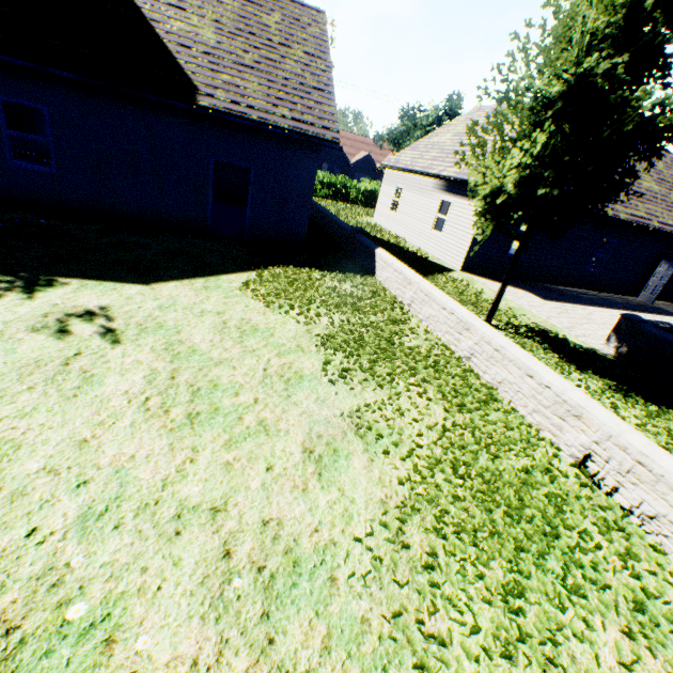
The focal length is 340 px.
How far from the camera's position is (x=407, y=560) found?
2.97 metres

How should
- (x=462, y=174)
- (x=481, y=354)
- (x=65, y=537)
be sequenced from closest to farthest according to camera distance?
(x=65, y=537)
(x=481, y=354)
(x=462, y=174)

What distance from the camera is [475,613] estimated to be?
8.62 feet

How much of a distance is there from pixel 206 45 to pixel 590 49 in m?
10.0

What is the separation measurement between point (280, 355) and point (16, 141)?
20063 millimetres

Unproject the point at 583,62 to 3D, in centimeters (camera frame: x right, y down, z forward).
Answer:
(434, -480, 595)

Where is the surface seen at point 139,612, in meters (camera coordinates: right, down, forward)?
(-1.30, 1.83, 2.28)

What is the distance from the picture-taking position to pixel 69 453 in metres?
3.19

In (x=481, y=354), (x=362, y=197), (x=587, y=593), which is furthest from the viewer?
(x=362, y=197)

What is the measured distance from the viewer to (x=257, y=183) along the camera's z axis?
10782 millimetres

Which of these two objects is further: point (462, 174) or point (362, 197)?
point (362, 197)

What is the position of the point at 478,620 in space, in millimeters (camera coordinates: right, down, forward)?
(1108, 2218, 2674)

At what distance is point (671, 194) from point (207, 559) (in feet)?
86.7

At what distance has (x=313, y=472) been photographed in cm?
359

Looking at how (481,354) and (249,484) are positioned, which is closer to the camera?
(249,484)

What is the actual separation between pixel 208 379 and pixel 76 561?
7.79ft

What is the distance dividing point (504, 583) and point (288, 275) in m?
7.63

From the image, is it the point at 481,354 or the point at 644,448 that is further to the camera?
the point at 481,354

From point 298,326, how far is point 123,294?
317 cm

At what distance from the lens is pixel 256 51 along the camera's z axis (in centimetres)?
1086

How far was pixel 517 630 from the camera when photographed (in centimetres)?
267

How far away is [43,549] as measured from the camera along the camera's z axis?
2476 millimetres

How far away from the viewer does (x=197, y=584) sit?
8.15ft
